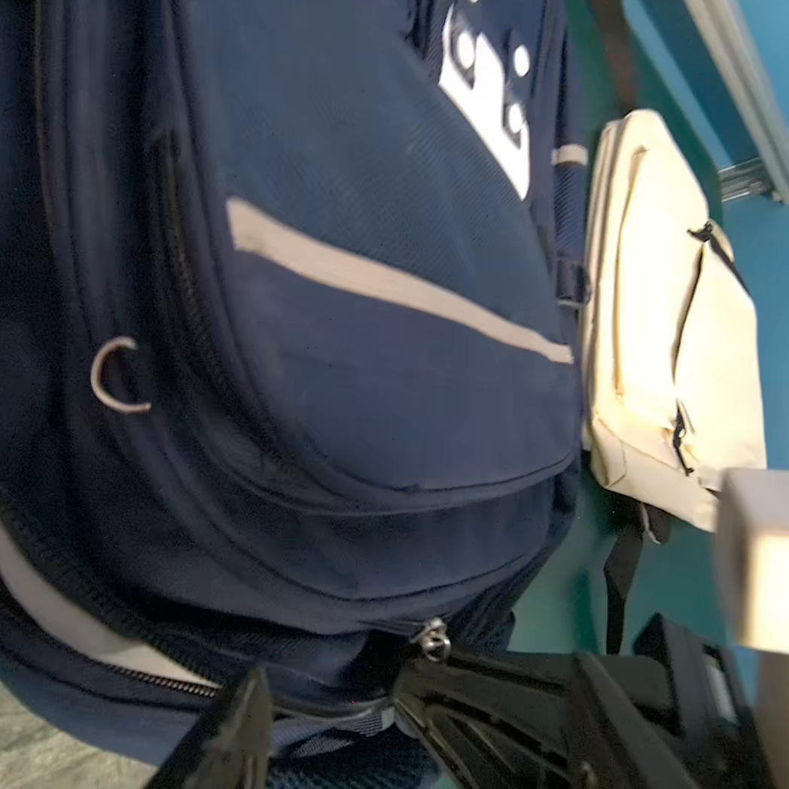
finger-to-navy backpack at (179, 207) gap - 0.09 m.
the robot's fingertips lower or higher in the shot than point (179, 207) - Lower.
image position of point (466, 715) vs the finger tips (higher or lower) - Lower.
